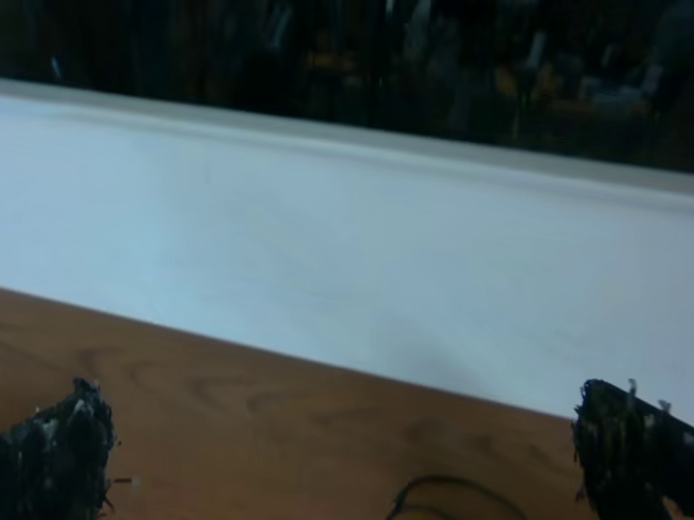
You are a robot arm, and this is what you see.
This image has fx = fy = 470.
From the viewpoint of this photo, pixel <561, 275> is sixty centimetres away.
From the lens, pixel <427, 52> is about fifty-nine centimetres away.
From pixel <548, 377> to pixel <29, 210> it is eighty-four centimetres.
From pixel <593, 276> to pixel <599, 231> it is six centimetres.
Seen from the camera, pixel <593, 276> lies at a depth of fifty-nine centimetres.
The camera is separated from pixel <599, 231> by fifty-six centimetres.
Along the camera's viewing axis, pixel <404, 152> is fifty-seven centimetres out.
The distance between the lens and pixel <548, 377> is sixty-nine centimetres.
